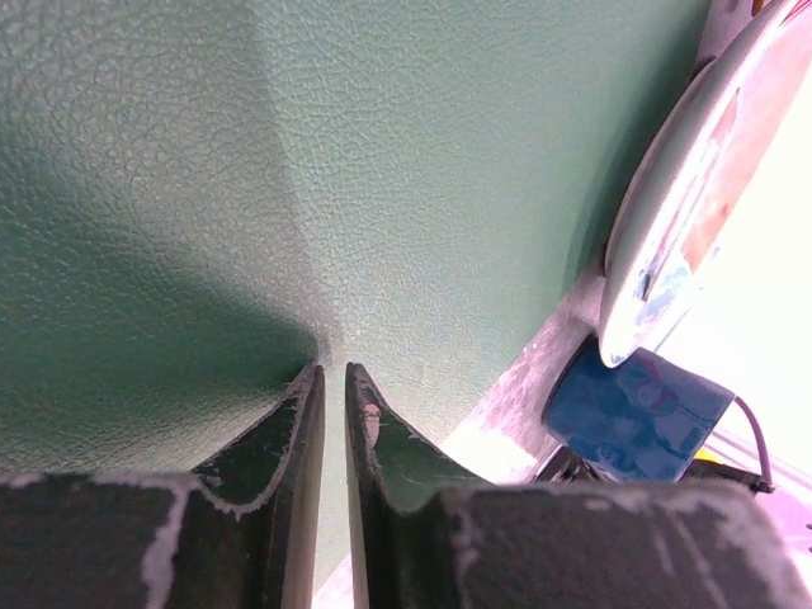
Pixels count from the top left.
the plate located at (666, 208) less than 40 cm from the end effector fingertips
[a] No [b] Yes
b
